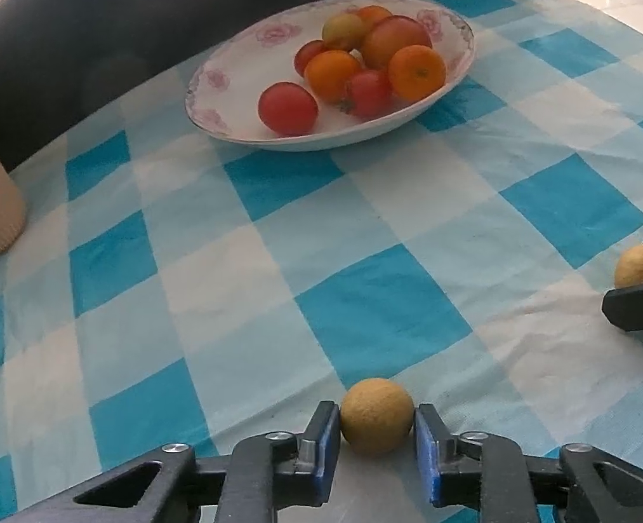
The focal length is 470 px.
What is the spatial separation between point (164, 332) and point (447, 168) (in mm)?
163

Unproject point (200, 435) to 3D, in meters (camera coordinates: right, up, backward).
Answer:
(-0.050, -0.068, -0.177)

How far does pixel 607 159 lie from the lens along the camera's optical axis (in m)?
0.22

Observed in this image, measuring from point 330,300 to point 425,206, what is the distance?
67 millimetres

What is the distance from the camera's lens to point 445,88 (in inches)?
8.89

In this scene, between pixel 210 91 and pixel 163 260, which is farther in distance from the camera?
pixel 210 91

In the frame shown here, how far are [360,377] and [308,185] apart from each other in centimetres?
11.4

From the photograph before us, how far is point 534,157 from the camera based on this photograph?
0.23 m

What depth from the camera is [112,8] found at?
31.4 centimetres

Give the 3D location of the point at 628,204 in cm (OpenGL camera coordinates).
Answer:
(15.0, 3.2, -19.8)

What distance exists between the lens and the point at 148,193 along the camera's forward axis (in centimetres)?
28.2

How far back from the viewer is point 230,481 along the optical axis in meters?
0.08

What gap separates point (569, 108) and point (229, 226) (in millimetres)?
209

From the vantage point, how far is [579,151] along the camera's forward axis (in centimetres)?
22.6

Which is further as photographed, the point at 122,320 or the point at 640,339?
the point at 122,320

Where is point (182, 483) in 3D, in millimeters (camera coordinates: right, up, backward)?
(-29, -43, -85)

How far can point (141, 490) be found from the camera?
0.09 m

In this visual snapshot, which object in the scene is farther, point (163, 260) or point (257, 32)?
point (257, 32)

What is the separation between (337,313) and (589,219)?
127 mm

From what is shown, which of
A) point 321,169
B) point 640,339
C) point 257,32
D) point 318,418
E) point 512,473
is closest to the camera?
point 512,473

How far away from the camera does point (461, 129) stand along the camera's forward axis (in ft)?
0.83

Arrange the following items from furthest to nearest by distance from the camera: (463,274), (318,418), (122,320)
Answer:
1. (122,320)
2. (463,274)
3. (318,418)

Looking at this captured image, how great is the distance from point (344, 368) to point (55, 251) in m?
0.21
